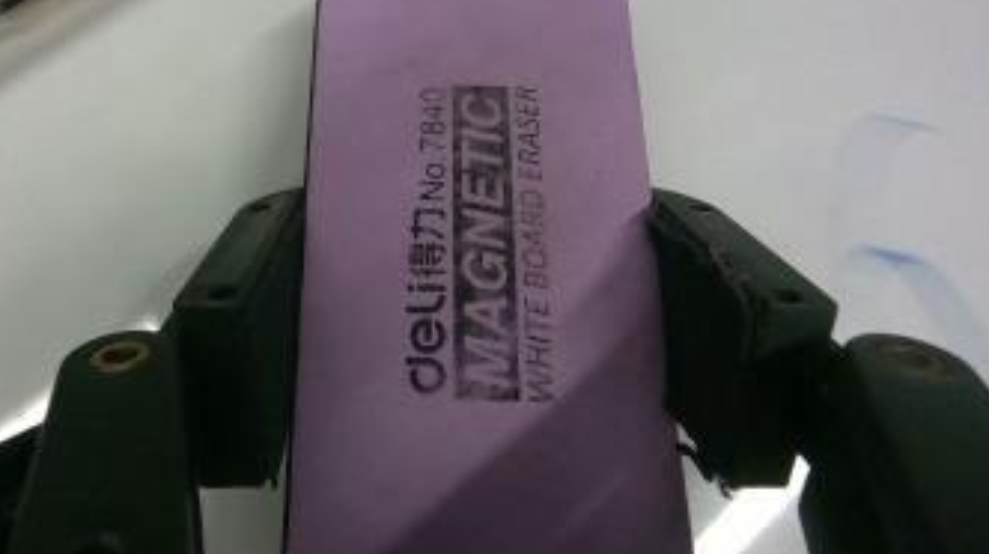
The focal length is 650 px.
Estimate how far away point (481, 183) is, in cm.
8.6
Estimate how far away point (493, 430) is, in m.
0.077
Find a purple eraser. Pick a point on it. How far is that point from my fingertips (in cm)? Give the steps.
Where the fingertips would meet: pixel (466, 260), depth: about 11.4 cm
Purple eraser: pixel (487, 460), depth: about 7.6 cm
Ahead = object depth - fingertip depth = 7.6 - 11.4 = -3.8 cm
Right of the fingertips: about -0.1 cm
Down from the fingertips: about 2.1 cm
Distance = sqrt(ahead^2 + right^2 + down^2) = sqrt((-3.8)^2 + (-0.1)^2 + 2.1^2) = 4.3 cm
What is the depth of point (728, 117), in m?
0.132
